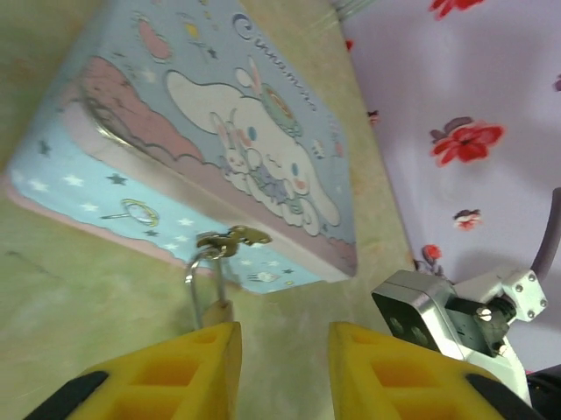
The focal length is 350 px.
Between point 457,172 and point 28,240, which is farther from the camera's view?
point 457,172

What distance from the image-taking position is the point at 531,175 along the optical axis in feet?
1.843

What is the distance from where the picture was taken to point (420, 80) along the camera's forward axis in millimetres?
660

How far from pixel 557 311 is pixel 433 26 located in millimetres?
541

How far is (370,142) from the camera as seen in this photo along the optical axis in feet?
1.983

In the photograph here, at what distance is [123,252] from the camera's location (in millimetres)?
174

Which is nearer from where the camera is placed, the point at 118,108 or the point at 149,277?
the point at 118,108

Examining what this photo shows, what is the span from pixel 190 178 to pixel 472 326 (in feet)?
0.439

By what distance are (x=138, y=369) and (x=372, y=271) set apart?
0.395 metres

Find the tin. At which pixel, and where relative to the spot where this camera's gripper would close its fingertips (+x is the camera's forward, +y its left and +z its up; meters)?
(219,131), offset (0.050, 0.027, 0.063)

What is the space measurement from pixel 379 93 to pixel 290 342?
0.594 meters

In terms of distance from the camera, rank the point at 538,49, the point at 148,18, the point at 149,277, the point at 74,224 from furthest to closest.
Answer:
the point at 538,49 > the point at 149,277 > the point at 74,224 > the point at 148,18

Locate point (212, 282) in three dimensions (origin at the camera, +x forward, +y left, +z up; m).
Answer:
(0.215, 0.042, -0.045)

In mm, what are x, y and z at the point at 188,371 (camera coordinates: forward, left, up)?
(70, 19, -33)

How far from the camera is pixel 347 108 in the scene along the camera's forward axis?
55.9cm

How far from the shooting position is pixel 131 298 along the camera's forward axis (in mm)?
170

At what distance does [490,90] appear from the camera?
1.955 ft

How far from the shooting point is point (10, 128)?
0.490 ft
